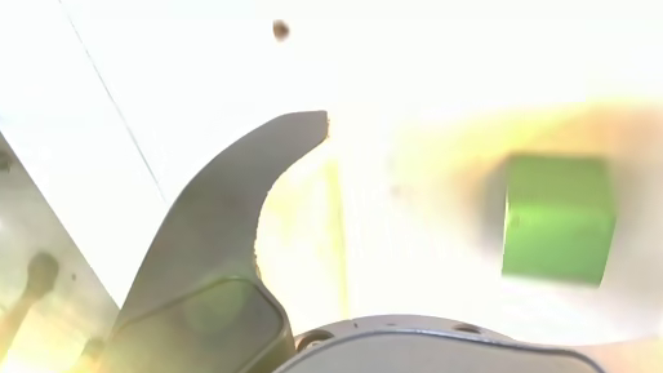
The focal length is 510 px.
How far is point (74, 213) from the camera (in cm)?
36.8
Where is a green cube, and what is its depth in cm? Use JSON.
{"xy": [560, 218], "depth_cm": 19.6}
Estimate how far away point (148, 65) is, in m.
0.267
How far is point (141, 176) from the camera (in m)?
0.321
